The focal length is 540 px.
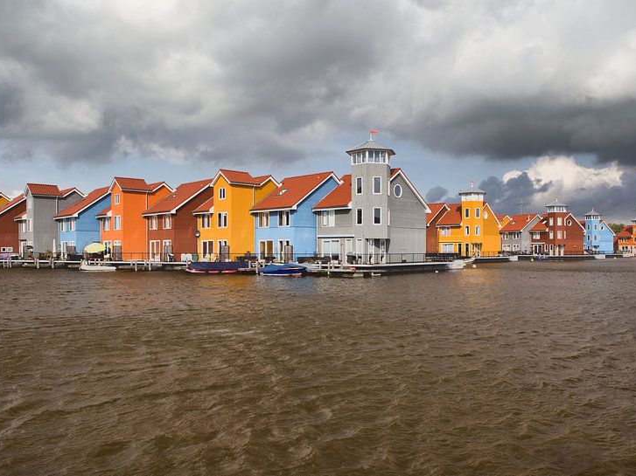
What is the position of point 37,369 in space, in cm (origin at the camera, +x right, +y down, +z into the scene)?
(-704, 331, 1333)

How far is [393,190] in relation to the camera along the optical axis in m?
54.7

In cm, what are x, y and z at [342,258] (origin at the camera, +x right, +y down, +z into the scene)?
(220, 181, 4847)

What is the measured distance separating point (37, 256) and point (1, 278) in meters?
21.1

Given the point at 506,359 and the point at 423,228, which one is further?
the point at 423,228

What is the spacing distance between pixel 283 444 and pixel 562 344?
1160 cm

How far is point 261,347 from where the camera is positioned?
16.3 m

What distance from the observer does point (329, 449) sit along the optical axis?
344 inches

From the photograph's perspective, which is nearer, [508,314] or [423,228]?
[508,314]

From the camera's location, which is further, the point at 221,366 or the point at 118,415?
the point at 221,366

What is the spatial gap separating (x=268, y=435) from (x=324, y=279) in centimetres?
3555

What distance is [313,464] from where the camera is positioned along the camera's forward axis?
821 cm

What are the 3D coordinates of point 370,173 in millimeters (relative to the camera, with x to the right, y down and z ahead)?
(5050, -6239, 51973)

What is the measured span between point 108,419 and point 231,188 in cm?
4850

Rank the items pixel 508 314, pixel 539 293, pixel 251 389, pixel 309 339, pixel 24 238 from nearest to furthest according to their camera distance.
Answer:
pixel 251 389
pixel 309 339
pixel 508 314
pixel 539 293
pixel 24 238

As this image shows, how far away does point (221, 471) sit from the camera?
797 centimetres

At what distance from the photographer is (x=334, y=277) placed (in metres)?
47.0

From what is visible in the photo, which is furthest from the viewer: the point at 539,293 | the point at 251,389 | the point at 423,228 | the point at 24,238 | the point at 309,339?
the point at 24,238

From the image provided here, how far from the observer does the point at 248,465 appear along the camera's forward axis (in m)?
8.17

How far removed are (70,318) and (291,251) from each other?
32.5 metres

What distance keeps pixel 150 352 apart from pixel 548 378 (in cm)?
1060

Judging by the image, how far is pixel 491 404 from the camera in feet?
36.1

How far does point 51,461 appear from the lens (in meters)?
8.12
